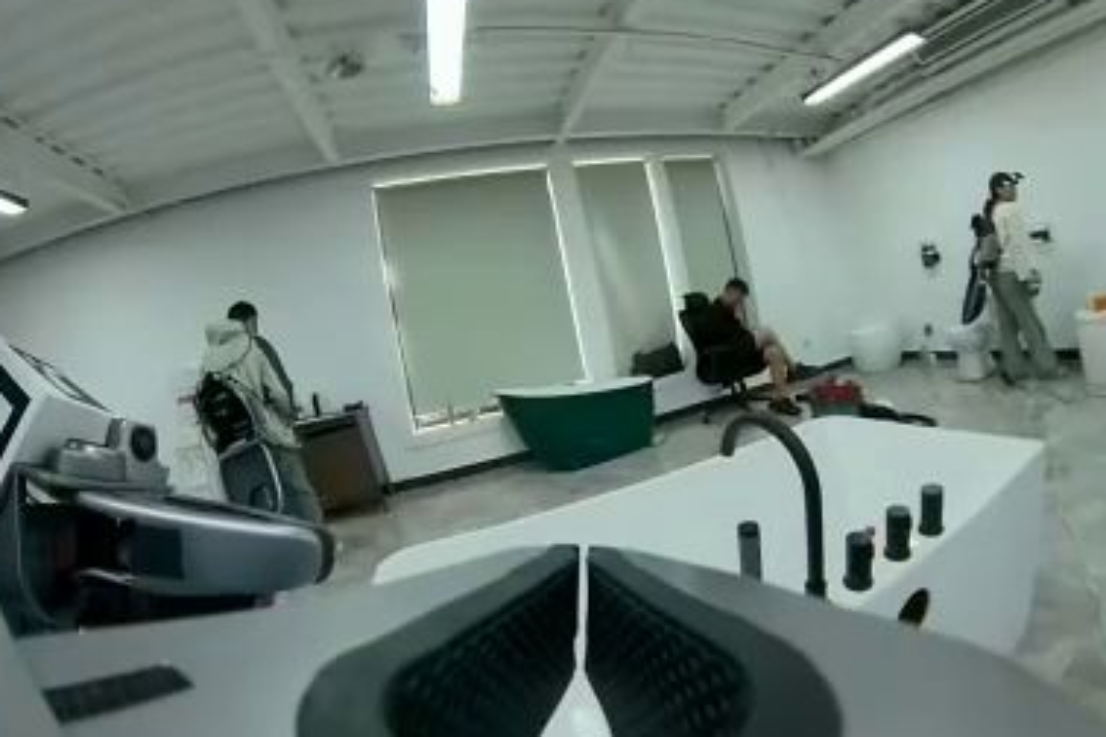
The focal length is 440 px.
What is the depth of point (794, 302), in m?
4.640
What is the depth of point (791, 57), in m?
3.165
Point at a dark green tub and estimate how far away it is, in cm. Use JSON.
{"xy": [574, 416], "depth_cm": 318.3}
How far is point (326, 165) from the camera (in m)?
3.149
